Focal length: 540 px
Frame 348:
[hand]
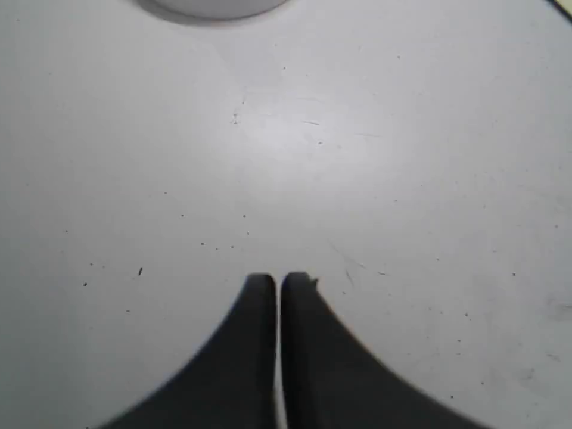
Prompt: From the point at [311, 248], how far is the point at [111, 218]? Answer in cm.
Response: 11.4 cm.

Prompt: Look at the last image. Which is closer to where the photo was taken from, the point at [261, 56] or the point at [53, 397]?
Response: The point at [53, 397].

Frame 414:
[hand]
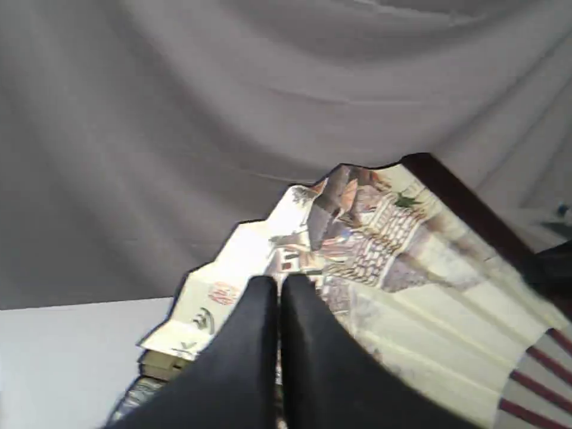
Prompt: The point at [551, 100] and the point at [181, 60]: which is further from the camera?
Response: The point at [551, 100].

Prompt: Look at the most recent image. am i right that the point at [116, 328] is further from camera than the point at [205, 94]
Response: No.

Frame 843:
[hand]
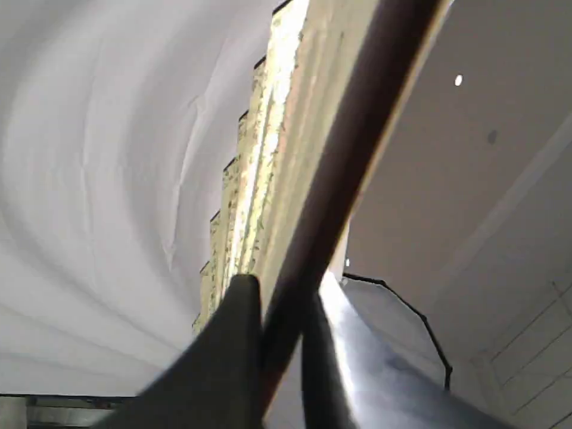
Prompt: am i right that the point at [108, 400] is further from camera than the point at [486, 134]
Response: No.

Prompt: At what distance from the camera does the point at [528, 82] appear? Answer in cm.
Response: 295.3 cm.

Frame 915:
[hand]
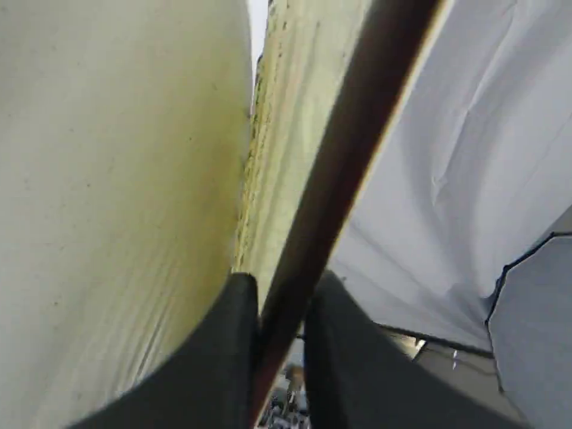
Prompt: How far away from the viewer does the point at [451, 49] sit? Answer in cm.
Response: 132.0 cm.

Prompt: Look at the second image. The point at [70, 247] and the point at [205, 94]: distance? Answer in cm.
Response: 51.4 cm.

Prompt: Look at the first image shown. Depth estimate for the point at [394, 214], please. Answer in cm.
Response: 31.4 cm.

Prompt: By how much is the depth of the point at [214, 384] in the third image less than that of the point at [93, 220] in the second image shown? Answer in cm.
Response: 126.3 cm.

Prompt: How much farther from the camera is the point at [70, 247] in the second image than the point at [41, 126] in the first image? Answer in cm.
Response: 101.7 cm.

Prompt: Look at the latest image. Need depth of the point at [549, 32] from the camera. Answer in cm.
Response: 124.3 cm.

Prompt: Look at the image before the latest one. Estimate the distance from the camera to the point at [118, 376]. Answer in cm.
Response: 239.0 cm.

